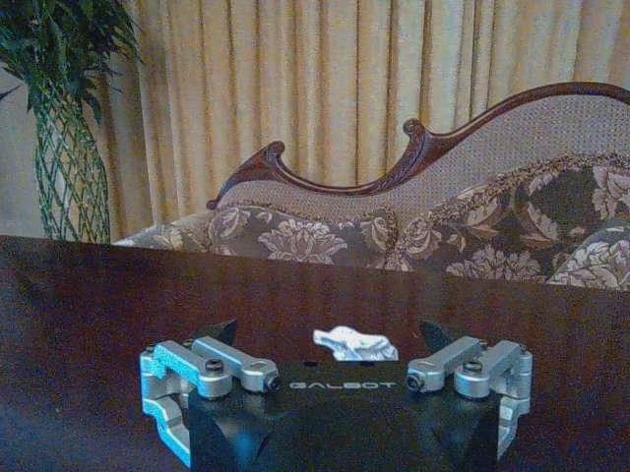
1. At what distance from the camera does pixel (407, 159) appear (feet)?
4.9
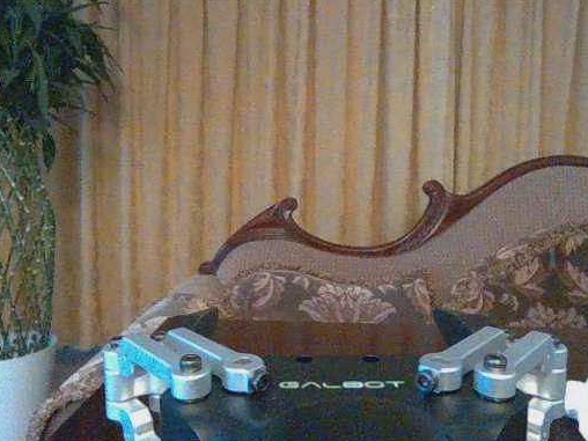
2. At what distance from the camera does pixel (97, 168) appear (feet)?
7.5
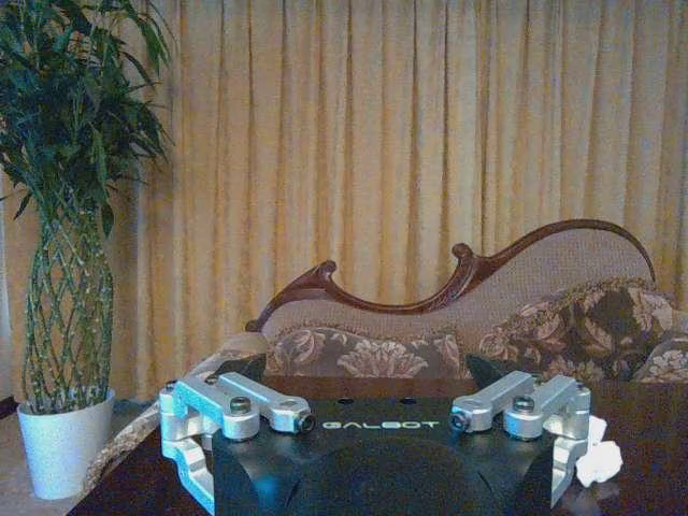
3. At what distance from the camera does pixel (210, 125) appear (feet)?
7.4
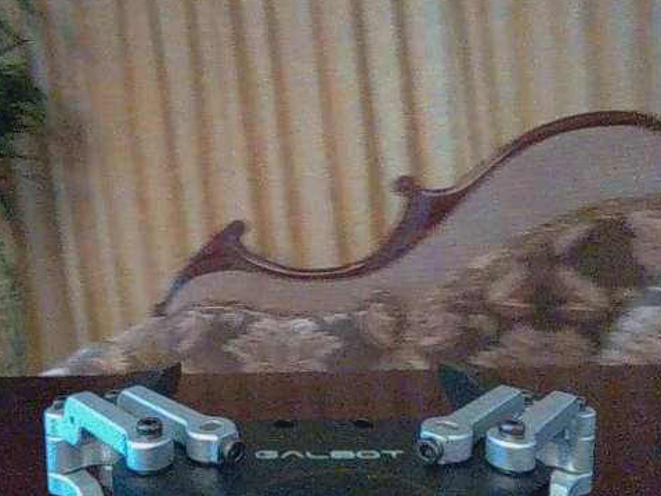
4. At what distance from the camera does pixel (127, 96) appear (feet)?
7.7
